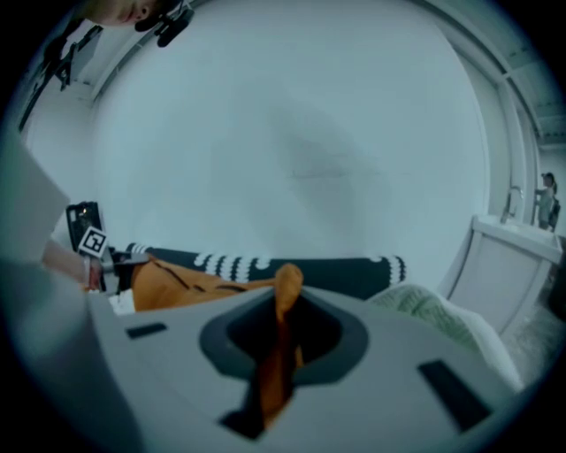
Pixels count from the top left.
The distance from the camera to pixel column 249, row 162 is 42.1 cm.
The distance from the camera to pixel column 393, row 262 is 38.5 cm.
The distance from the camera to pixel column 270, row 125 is 38.5 cm.
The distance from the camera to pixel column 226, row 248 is 50.2 cm.
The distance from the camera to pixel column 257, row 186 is 43.6 cm.
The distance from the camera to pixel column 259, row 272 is 42.3 cm.
